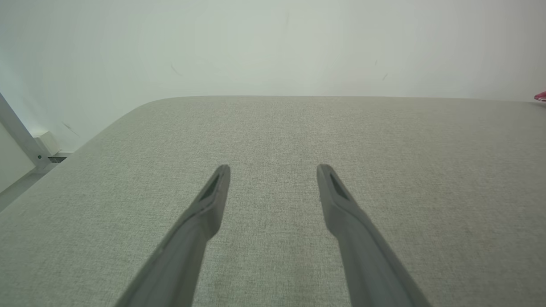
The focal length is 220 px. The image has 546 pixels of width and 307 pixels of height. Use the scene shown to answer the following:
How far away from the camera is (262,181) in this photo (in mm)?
232

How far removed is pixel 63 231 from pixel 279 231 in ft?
0.692

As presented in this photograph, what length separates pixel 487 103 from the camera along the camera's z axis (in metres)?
0.405

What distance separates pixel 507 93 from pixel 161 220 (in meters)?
0.903

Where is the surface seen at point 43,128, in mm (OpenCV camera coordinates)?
(-857, -94, 765)

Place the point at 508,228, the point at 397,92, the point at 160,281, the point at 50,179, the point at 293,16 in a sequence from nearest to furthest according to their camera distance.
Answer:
the point at 160,281 < the point at 508,228 < the point at 50,179 < the point at 293,16 < the point at 397,92

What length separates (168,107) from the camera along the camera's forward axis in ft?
1.406

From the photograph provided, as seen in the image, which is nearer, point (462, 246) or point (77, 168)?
point (462, 246)

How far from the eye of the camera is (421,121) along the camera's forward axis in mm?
329

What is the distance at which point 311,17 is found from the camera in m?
0.545

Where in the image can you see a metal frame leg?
[12,124]

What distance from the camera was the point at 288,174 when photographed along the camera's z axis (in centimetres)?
23.8

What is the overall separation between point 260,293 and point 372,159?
188 mm

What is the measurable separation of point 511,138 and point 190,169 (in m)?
0.431

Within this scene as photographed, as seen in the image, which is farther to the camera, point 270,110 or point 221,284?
point 270,110

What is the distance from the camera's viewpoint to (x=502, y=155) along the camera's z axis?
0.254 meters

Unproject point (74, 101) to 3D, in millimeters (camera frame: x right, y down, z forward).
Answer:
(-663, -174, 701)

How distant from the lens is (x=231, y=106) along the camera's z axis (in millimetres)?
406
